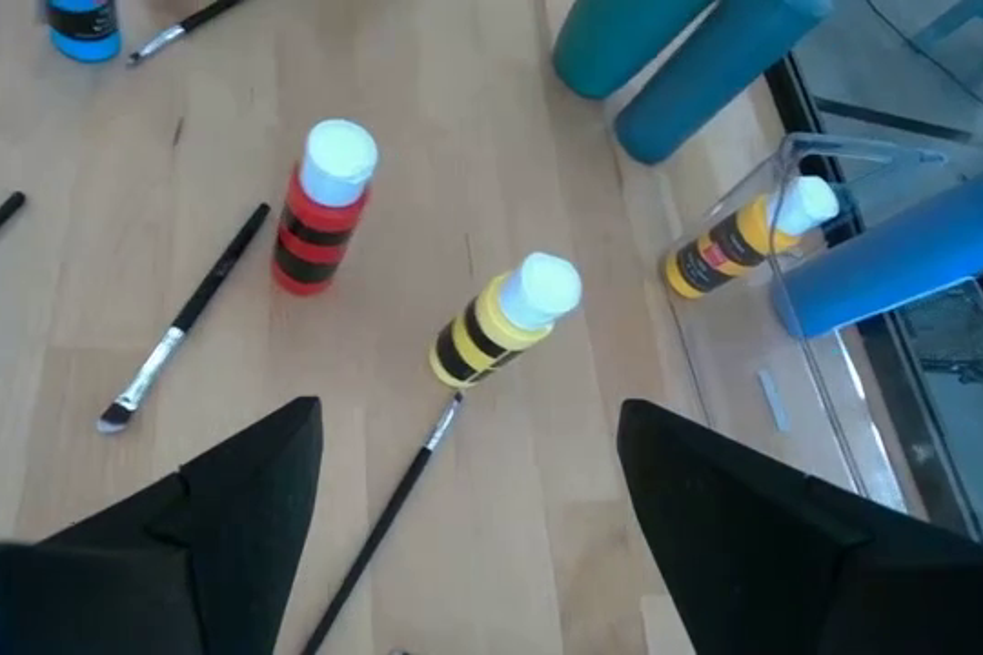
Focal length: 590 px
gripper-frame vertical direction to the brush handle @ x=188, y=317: Down
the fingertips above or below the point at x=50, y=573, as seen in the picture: Above
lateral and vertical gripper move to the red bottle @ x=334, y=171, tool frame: 4.4 centimetres to the left and 3.1 centimetres up
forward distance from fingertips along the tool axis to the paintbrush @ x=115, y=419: 12.1 centimetres
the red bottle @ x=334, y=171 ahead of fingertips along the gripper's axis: 13.1 centimetres
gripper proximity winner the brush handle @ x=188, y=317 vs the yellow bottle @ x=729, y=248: The brush handle
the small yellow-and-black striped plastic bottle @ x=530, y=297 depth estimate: 23.2 centimetres
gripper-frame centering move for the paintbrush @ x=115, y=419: 14.0 centimetres to the left and 6.9 centimetres down
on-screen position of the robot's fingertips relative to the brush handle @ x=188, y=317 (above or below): Below
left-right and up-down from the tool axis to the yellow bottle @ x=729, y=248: 16.9 centimetres to the right and 2.5 centimetres down
